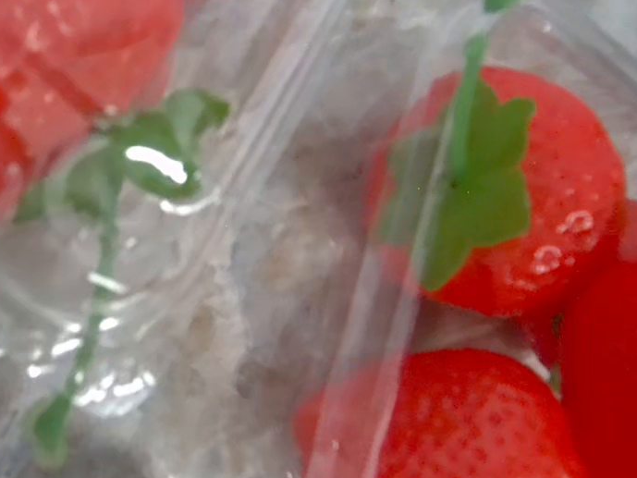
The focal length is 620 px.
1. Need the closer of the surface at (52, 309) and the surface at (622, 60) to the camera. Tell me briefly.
The surface at (52, 309) is closer to the camera.
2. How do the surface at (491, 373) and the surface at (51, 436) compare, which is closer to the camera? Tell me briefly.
That's the surface at (51, 436).
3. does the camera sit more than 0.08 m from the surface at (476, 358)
yes
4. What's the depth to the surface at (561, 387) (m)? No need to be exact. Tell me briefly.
0.12 m or so.
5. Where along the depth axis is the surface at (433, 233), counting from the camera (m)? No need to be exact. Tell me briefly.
Around 0.11 m.
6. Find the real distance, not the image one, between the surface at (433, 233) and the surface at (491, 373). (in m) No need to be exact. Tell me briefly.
0.02 m
